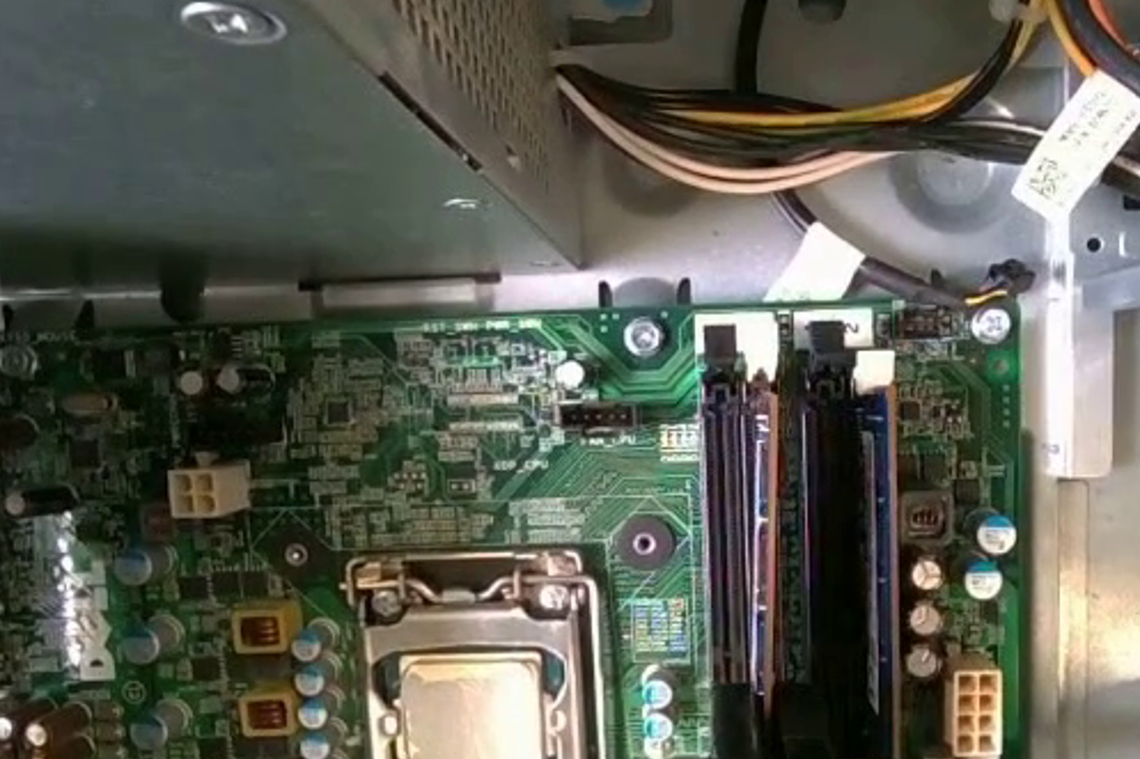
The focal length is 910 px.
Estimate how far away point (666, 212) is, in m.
0.196
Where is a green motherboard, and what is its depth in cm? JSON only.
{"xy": [214, 512], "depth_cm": 18.2}
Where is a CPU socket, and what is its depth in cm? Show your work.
Position in the image: (482, 679)
Edge pixels: (369, 702), (599, 675)
Size in the image = √((599 - 369)² + (702 - 675)²) = 232 px
Physical size ≈ 5.0 cm
Depth = focal length · physical size / size in the image = 910 · 5.0 / 232 = 19.6 cm
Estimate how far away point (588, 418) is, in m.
0.188
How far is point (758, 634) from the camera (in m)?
0.170
